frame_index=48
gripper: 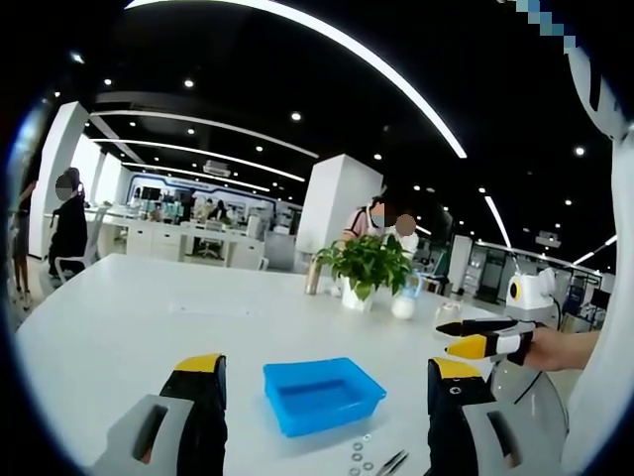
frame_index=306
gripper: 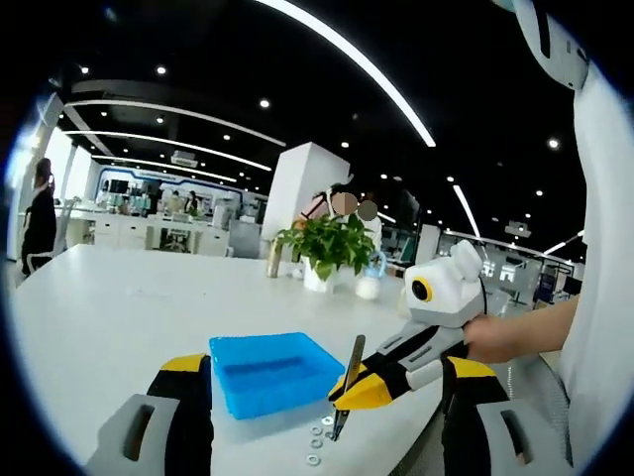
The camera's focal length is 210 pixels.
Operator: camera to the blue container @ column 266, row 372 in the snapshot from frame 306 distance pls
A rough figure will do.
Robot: about 0.3 meters
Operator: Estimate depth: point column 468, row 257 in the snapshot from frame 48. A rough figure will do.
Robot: about 4.7 meters
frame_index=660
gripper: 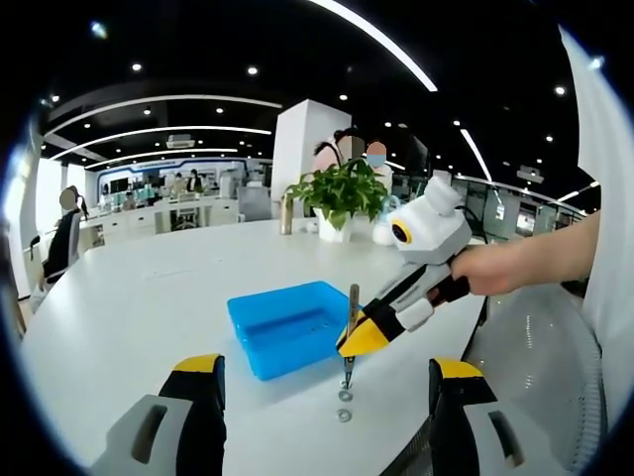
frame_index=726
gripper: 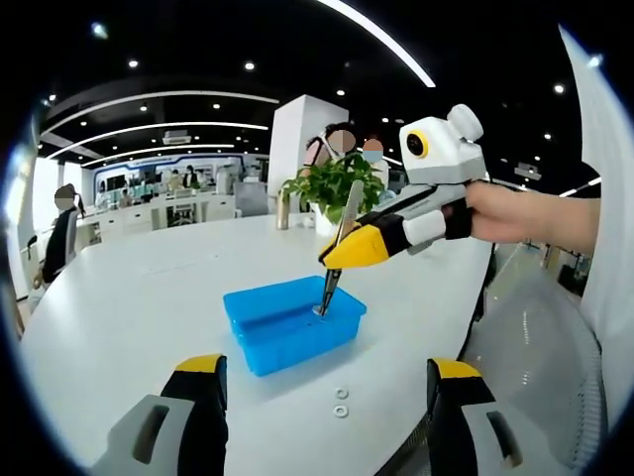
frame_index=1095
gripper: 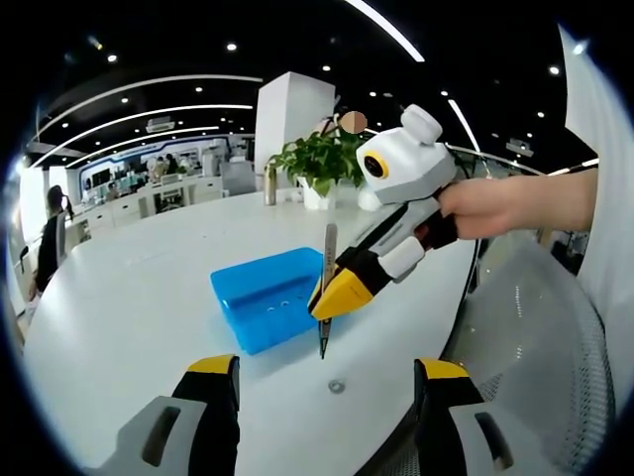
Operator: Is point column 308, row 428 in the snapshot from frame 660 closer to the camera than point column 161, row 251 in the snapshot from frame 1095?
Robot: yes
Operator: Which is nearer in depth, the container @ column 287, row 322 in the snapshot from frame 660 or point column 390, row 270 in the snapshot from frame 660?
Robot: the container @ column 287, row 322 in the snapshot from frame 660
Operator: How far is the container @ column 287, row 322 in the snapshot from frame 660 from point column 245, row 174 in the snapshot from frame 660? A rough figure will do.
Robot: about 5.5 meters
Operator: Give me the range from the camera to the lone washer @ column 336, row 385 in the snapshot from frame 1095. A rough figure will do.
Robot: about 0.2 meters
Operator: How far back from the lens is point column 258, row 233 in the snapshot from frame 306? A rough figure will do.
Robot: about 2.7 meters
